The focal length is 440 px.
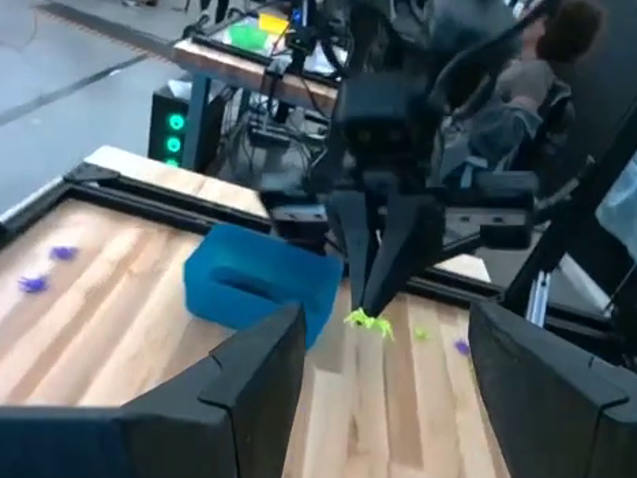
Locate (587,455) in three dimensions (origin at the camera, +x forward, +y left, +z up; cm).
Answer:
(5.9, -3.8, -3.1)

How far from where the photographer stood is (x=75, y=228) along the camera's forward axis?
636mm

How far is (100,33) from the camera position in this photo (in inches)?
165.88

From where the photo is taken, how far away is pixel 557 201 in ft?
2.02

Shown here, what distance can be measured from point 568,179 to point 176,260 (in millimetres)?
585

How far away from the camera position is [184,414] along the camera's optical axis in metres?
0.06

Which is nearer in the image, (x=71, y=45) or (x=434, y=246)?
(x=434, y=246)

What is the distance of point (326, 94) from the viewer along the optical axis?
1.60 m

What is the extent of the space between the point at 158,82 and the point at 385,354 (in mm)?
3624

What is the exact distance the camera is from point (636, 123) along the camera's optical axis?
1.775ft

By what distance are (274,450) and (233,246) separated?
55.5 centimetres

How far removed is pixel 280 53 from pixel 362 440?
1597 millimetres

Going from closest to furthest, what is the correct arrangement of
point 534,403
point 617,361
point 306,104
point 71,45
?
point 534,403
point 617,361
point 306,104
point 71,45

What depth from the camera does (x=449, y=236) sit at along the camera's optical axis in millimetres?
284

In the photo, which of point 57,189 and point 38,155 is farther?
point 38,155

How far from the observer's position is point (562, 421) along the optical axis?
0.211 ft

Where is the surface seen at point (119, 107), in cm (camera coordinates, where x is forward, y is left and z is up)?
(308.1, 133.3, 88.5)

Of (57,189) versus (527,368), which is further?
(57,189)

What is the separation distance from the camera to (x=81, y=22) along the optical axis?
4274 mm

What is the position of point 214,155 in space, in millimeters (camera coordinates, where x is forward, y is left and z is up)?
(2441, 554, 452)

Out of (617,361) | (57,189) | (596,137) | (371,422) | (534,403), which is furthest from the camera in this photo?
(617,361)

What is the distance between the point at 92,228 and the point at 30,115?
251.4 cm

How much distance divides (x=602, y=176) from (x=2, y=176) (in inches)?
94.75
